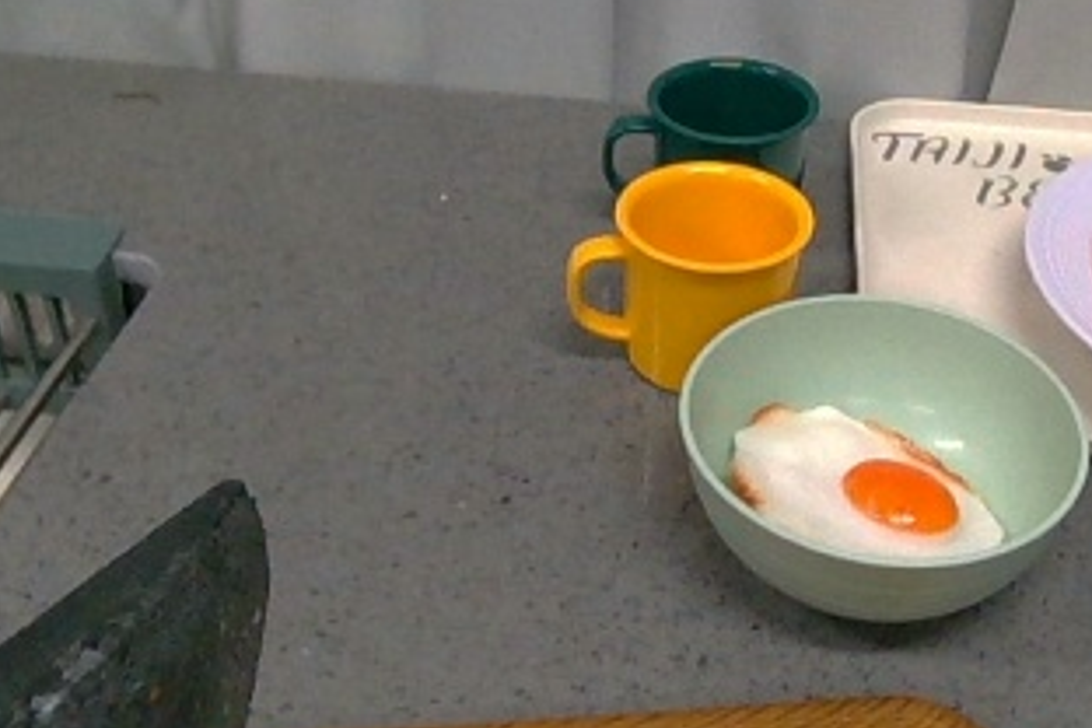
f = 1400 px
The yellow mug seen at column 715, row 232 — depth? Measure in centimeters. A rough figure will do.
58 cm
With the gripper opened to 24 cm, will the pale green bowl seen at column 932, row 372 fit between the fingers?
Yes
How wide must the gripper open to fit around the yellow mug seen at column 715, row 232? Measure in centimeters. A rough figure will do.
9 cm
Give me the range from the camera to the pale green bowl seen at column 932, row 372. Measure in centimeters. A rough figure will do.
52 cm
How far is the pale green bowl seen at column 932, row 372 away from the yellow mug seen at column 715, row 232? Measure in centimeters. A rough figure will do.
11 cm
